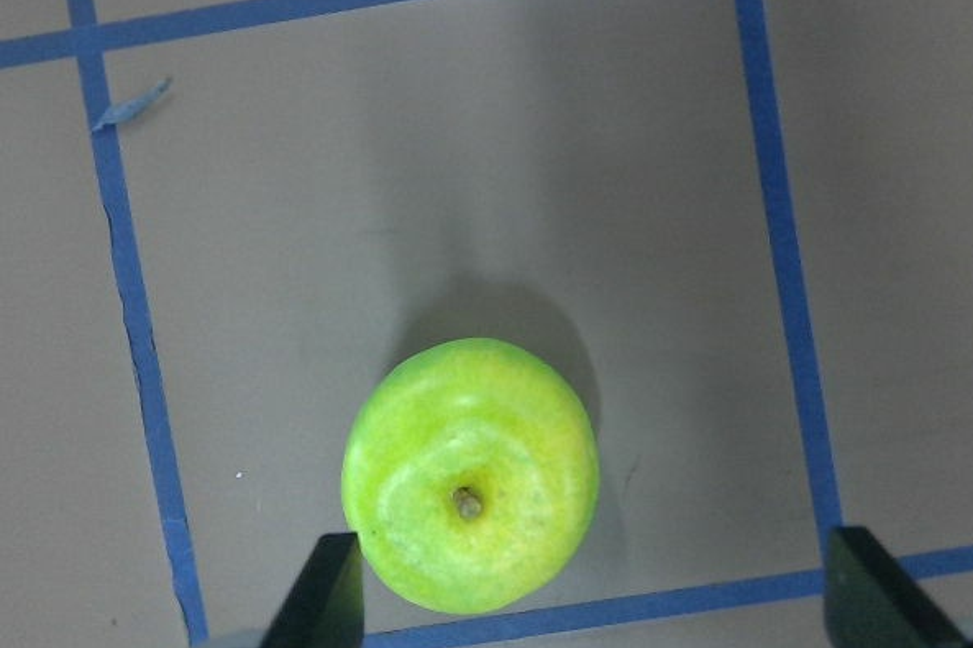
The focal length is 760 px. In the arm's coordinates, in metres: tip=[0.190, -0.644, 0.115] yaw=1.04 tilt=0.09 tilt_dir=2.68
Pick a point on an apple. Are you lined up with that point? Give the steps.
Apple: pixel (471, 460)
Where the gripper would land: (575, 464)
Error right in the image ≈ -0.029 m
Error up in the image ≈ 0.003 m
Image right, in the arm's axes = (cos(yaw), sin(yaw)) = (cos(1.04), sin(1.04)) = (0.506, 0.862)
Image up, in the arm's axes = (-sin(yaw), cos(yaw)) = (-0.862, 0.506)
Move = error right × image right + error up × image up = -0.029 × (0.506, 0.862) + 0.003 × (-0.862, 0.506) = (-0.017, -0.023) m
Goal = tip + move = (0.190, -0.644) + (-0.017, -0.023) = (0.173, -0.667) m
Distance to move = √((-0.017)² + (-0.023)²) = 0.029 m
Lined up (within 0.02 m)? 0.029 ≥ 0.02, so no
